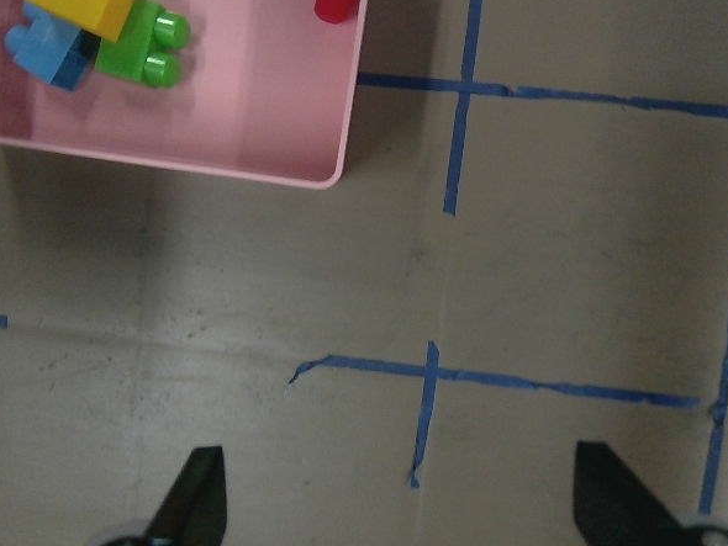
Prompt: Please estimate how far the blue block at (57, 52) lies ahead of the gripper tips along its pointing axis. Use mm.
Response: roughly 308 mm

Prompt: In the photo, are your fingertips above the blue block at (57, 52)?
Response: no

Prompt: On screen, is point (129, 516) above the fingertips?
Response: no

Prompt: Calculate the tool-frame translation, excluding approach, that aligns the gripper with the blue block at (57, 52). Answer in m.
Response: 0.245 m to the left; 0.180 m up

